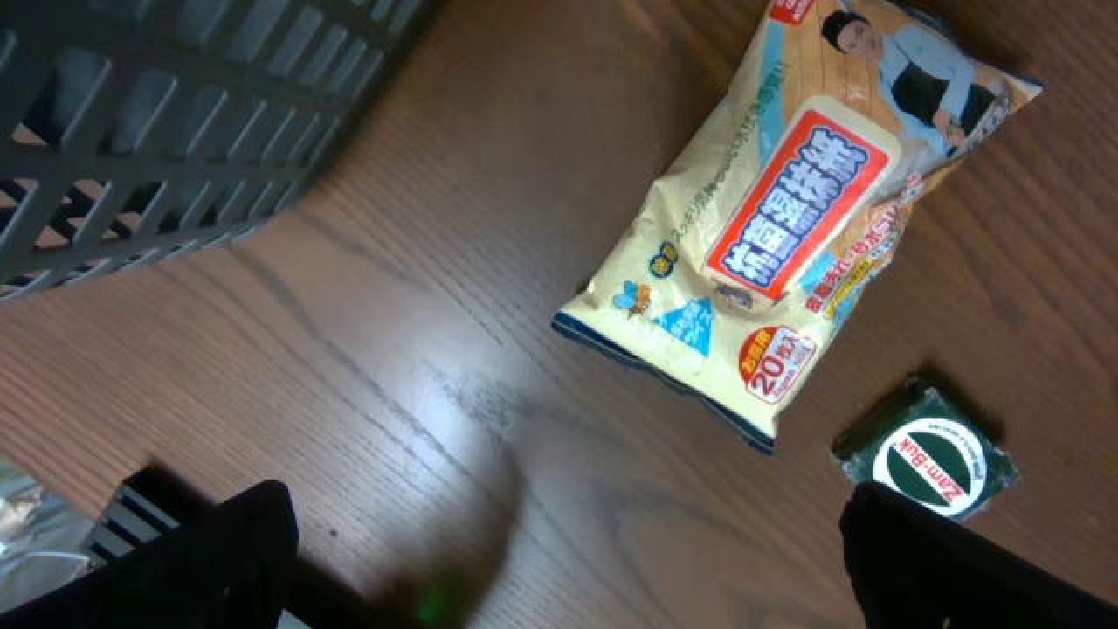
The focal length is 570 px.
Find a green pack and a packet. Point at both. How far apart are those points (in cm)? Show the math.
Green pack: at (917, 448), depth ≈ 29.2 cm
Packet: at (856, 112), depth ≈ 24.2 cm
Offset across the image ≈ 16.6 cm
Depth offset = 29.2 − 24.2 = 5.0 cm
Total distance = √(offset across the image² + depth offset²) = √(16.6² + 5.0²) = 17.3 cm
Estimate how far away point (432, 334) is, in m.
0.33
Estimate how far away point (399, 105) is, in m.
0.31
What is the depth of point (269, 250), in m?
0.33
